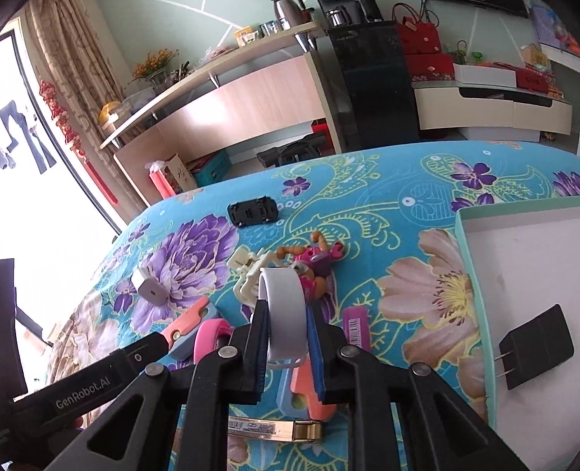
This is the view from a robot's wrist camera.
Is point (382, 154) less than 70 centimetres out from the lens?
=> Yes.
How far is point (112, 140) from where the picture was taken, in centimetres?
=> 109.2 centimetres.
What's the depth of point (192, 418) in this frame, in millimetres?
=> 43 millimetres.
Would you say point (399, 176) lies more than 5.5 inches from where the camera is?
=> Yes.
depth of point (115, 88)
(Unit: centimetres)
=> 108.9 centimetres.
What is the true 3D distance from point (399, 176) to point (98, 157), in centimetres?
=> 161.6 centimetres.
